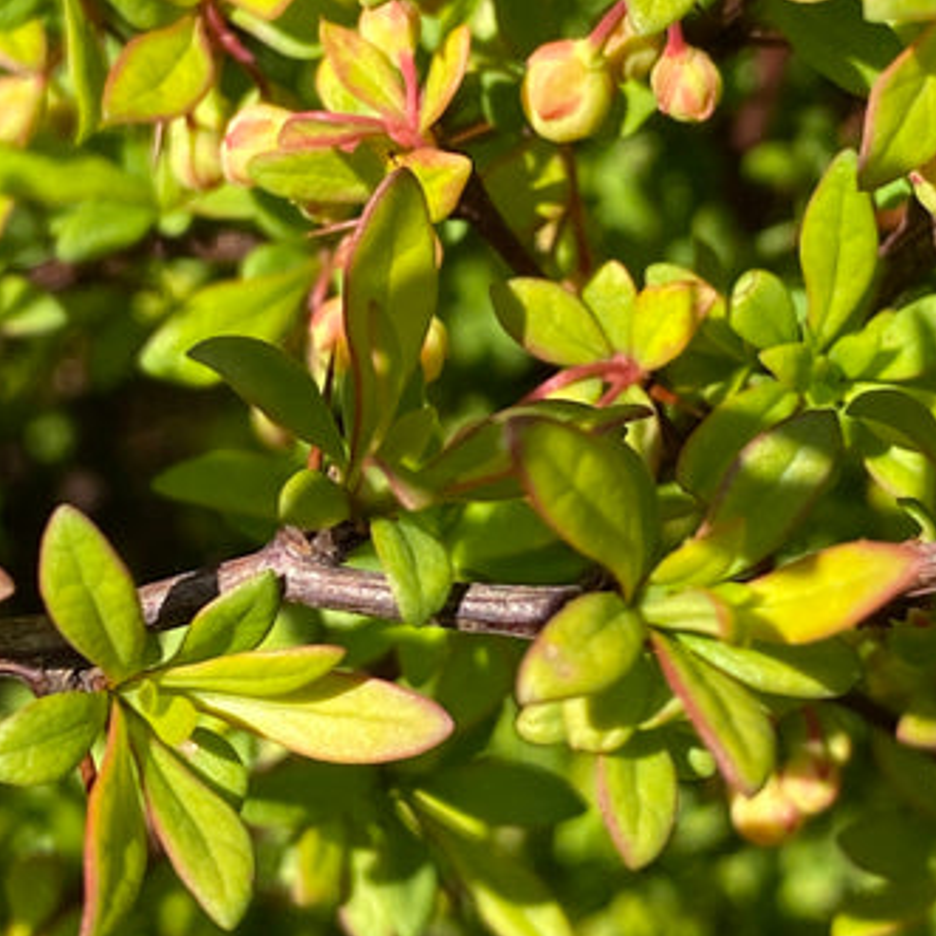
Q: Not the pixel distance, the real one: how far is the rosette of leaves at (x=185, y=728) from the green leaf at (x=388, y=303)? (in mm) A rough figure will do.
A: 36 millimetres
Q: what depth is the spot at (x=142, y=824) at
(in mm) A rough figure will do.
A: 232 millimetres
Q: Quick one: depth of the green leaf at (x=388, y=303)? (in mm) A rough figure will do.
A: 235 millimetres
